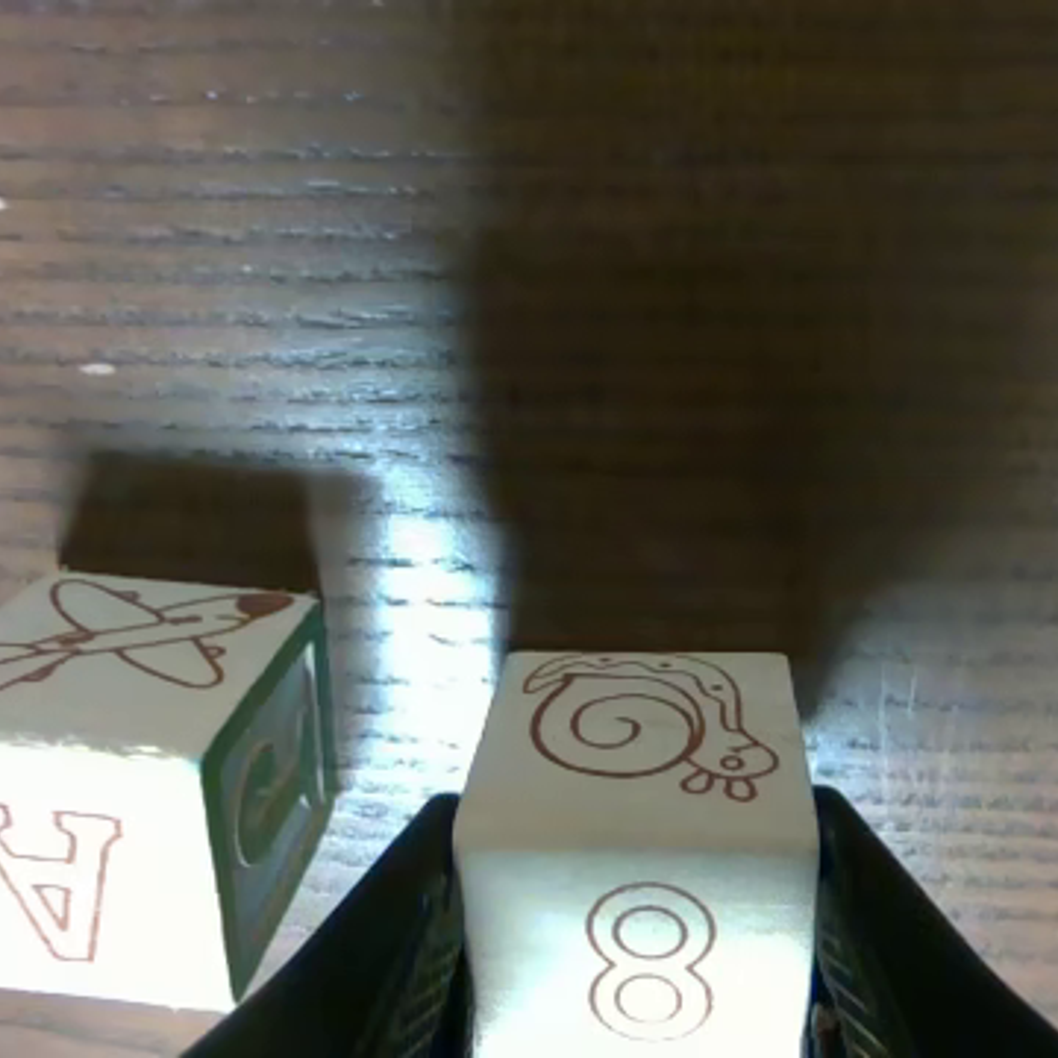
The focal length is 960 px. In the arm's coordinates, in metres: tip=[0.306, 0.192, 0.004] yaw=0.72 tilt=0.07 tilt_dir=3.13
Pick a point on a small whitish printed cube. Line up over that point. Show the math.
Small whitish printed cube: at (95, 774)
Spot straight below the gripper: (618, 875)
Gap right in the image ≈ -0.042 m
Gap up in the image ≈ 0.019 m
Image right, in the arm's axes = (cos(yaw), sin(yaw)) = (cos(0.72), sin(0.72)) = (0.752, 0.659)
Image up, in the arm's axes = (-sin(yaw), cos(yaw)) = (-0.659, 0.752)
Move = gap right × image right + gap up × image up = -0.042 × (0.752, 0.659) + 0.019 × (-0.659, 0.752) = (-0.044, -0.013) m
New position = tip + move = (0.306, 0.192) + (-0.044, -0.013) = (0.262, 0.179) m
Distance to move = √((-0.044)² + (-0.013)²) = 0.046 m
Lined up already (within 0.02 m)? 0.046 ≥ 0.02, so no
